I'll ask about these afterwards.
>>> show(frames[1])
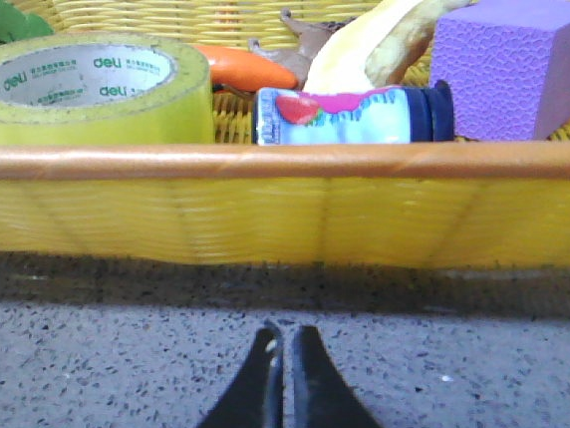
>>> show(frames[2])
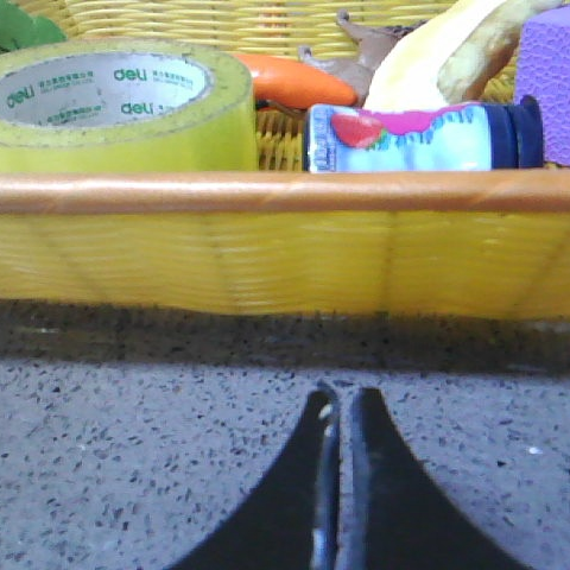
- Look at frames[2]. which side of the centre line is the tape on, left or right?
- left
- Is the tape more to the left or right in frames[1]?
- left
